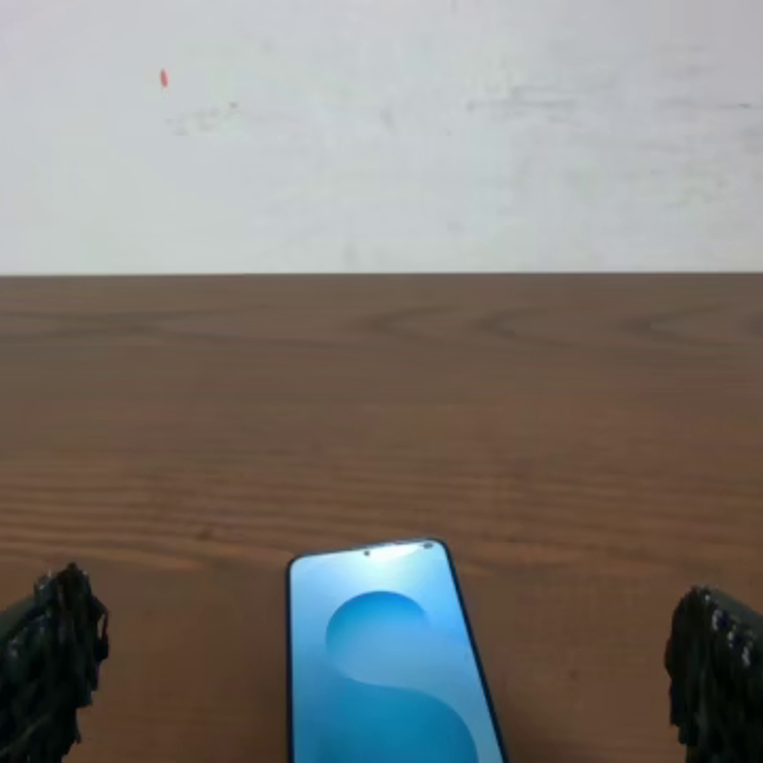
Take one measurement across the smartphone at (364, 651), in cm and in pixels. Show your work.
Physical span ≈ 7.4 cm
Endpoints: (290, 653), (476, 650)
Apparent span = √((476 − 290)² + (653 − 650)²) = 186 px
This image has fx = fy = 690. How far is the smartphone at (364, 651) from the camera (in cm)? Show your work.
Depth = focal length × physical span / apparent span = 690 × 7.4 / 186 = 27.5 cm
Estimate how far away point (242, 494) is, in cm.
36.9
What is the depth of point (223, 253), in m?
0.615
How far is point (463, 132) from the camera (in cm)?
55.6
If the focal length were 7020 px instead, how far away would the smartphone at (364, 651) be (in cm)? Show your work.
Depth = focal length × physical span / apparent span = 7020 × 7.4 / 186 = 279.3 cm
